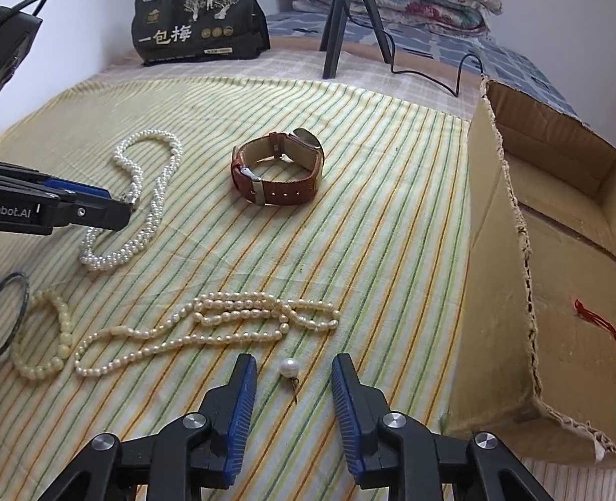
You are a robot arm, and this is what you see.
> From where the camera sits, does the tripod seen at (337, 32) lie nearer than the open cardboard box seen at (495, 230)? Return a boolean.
False
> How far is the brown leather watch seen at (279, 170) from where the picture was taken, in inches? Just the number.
7.9
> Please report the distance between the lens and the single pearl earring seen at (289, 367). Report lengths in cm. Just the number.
11.9
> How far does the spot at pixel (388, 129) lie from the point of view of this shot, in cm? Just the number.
24.0
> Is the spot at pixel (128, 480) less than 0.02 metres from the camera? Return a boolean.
False
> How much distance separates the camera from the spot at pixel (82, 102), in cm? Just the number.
33.4
